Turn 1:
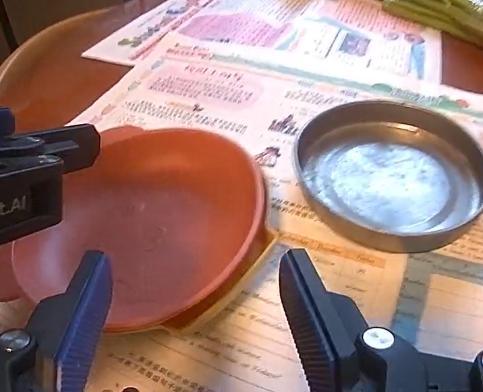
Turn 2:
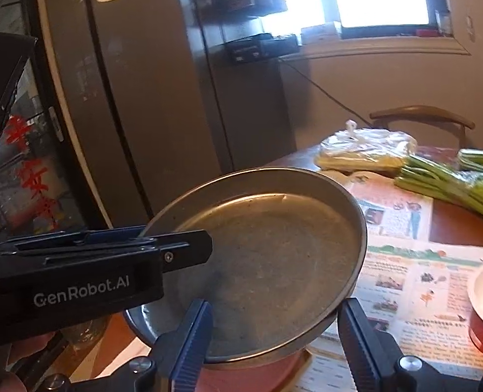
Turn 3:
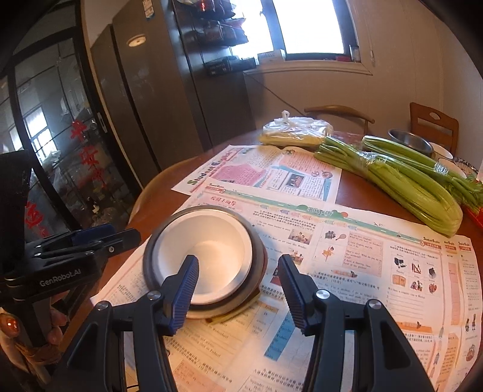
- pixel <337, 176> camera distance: 37 cm
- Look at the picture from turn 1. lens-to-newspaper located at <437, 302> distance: 20 cm
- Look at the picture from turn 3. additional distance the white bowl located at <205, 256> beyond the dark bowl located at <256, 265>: 3 cm
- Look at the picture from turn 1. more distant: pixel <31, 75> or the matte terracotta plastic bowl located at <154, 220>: Pixel <31, 75>
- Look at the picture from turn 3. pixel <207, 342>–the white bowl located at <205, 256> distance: 11 cm
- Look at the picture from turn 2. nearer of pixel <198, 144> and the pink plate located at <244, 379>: The pink plate located at <244, 379>
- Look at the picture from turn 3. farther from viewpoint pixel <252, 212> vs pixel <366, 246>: Pixel <252, 212>
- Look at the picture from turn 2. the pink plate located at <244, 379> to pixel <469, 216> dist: 43 cm
